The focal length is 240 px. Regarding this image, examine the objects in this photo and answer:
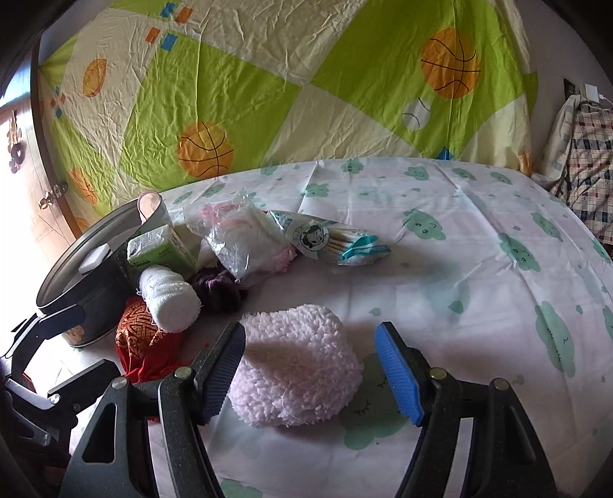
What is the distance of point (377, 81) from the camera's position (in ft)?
1.092

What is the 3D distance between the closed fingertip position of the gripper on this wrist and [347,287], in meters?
0.066

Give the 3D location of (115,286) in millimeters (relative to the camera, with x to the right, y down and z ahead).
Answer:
(-197, 23, 178)

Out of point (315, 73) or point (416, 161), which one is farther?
point (416, 161)

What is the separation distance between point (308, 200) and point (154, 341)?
0.254 metres

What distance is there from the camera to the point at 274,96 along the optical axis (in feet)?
1.199

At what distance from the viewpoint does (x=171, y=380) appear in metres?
0.065

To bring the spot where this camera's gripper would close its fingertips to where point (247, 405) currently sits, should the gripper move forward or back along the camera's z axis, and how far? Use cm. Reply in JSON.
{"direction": "back", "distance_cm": 3.0}

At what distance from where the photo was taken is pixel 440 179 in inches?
12.93

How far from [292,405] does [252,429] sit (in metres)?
0.042

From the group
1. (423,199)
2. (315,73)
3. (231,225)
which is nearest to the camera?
(231,225)

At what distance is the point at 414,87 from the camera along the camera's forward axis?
321 millimetres

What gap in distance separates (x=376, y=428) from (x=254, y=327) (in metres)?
0.090

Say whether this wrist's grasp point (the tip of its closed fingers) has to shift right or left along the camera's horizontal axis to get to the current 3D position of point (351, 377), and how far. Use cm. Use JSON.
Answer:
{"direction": "right", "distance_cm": 2.0}

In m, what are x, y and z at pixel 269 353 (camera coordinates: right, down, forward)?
(-0.021, 0.046, 0.113)

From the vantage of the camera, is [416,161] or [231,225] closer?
[231,225]

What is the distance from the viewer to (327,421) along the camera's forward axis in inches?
4.29

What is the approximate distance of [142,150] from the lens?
0.439m

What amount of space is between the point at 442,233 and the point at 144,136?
25.45 inches

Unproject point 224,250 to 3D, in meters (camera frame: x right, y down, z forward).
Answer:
(-0.064, -0.010, 0.170)

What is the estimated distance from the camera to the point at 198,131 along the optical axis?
0.413 metres

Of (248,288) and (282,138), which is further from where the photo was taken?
(282,138)

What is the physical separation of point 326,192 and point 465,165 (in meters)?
0.311

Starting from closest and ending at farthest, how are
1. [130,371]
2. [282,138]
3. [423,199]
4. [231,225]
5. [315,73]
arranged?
[130,371] → [231,225] → [423,199] → [315,73] → [282,138]

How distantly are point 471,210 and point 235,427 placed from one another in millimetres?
332

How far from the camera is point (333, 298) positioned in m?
0.180

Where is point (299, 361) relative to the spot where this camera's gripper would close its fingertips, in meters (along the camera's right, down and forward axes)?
(-0.006, 0.012, -0.020)
